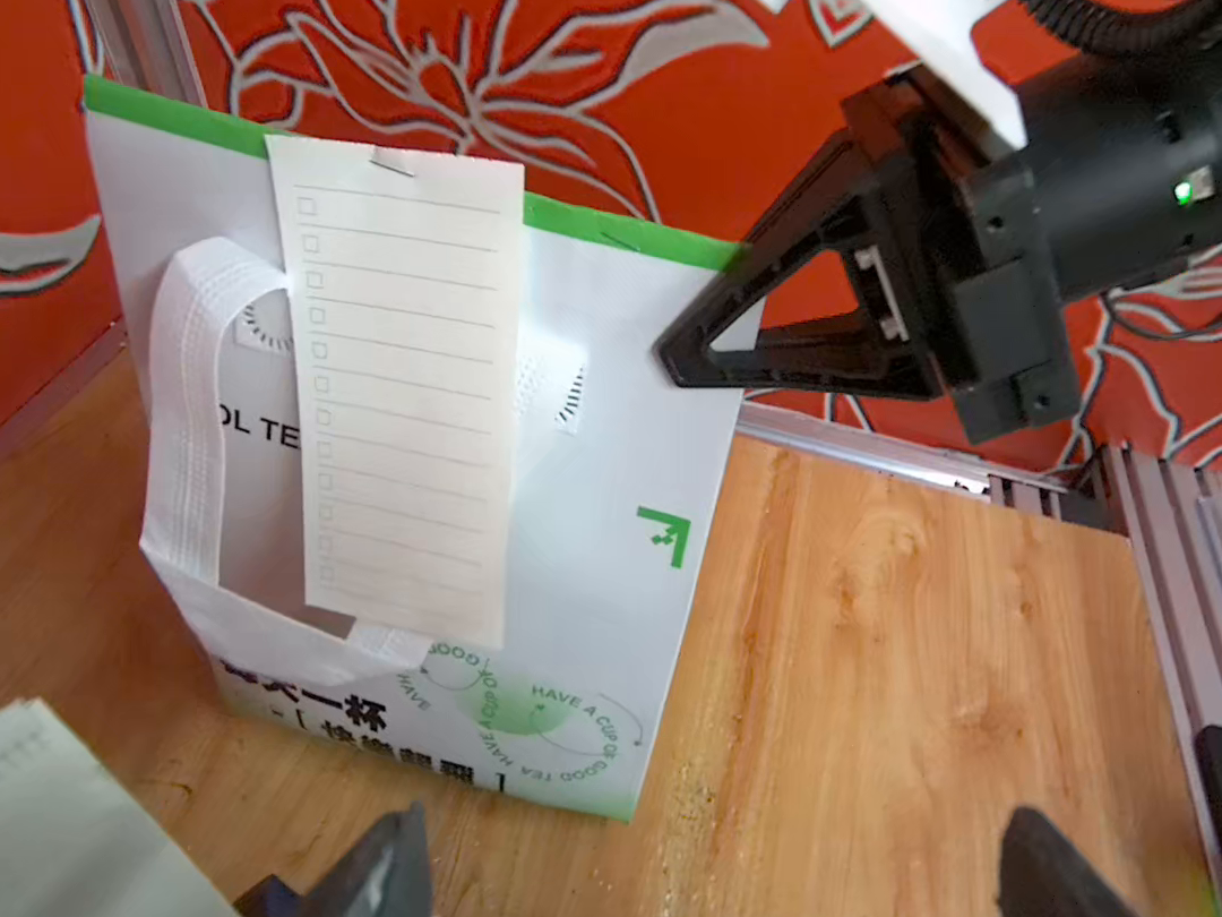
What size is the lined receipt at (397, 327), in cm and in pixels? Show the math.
Physical size: about 15.8 cm
Edge pixels: (394, 151), (404, 626)
Size in the image = sqrt((404 - 394)^2 + (626 - 151)^2) = 475 px
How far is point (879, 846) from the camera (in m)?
0.383
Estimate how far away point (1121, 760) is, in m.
0.435
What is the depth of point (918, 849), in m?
0.385
